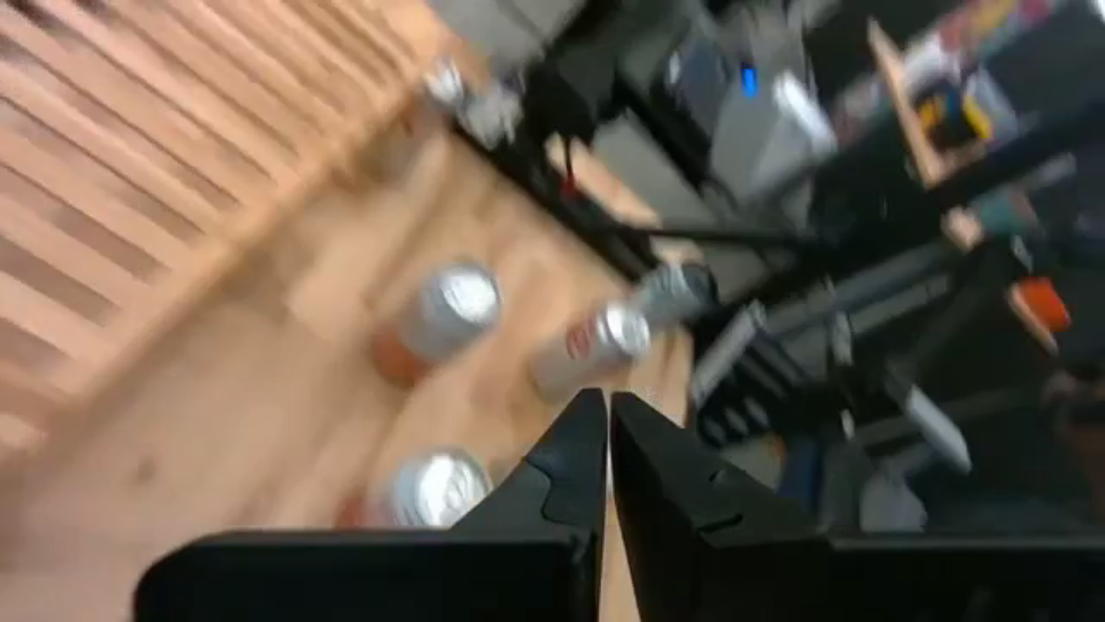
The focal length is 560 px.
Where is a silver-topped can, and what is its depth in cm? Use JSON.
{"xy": [674, 294], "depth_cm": 56.8}
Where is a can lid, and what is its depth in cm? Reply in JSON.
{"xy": [627, 325], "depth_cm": 51.9}
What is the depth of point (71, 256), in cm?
23.0
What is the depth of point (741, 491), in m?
0.066
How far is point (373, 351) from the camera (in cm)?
47.8
